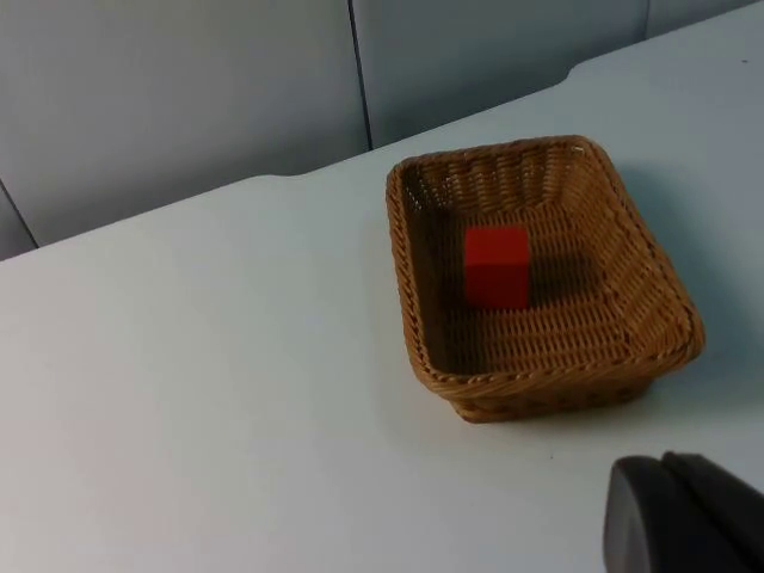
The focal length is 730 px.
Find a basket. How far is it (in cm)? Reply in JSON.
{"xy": [549, 374], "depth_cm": 48.4}
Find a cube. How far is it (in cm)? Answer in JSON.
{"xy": [496, 266], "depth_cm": 58.1}
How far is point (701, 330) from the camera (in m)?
0.49
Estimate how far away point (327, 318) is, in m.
0.64
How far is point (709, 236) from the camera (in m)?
0.67
